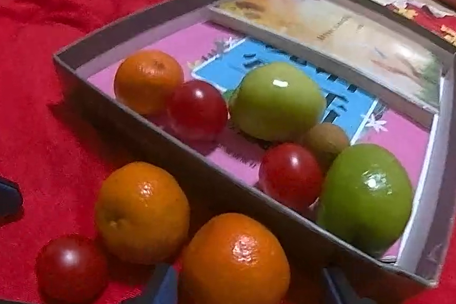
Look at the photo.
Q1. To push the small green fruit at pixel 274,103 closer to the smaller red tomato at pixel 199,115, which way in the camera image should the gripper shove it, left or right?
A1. left

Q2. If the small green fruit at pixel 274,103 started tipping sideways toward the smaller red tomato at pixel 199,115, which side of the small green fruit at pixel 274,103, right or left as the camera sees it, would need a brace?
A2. left

